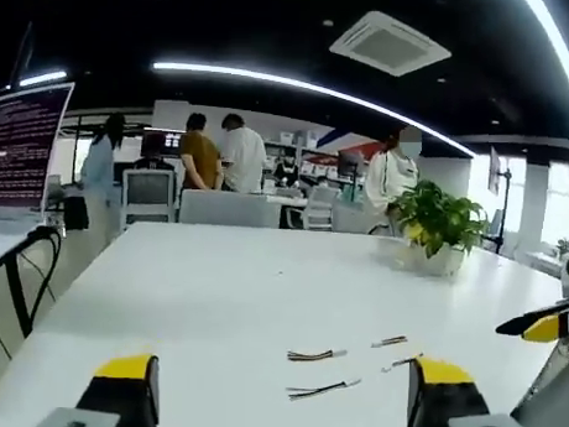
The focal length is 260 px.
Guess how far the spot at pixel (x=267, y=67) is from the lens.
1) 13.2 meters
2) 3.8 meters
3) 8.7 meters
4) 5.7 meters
2
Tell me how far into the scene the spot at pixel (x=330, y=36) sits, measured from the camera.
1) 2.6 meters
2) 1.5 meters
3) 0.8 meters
1
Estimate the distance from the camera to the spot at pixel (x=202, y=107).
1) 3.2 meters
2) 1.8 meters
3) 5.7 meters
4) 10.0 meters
3
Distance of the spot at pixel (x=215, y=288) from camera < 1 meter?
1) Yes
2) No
1
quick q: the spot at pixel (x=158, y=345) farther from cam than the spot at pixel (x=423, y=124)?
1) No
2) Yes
1
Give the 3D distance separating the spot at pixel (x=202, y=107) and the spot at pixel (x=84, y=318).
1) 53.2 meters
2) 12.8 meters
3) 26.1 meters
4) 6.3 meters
4
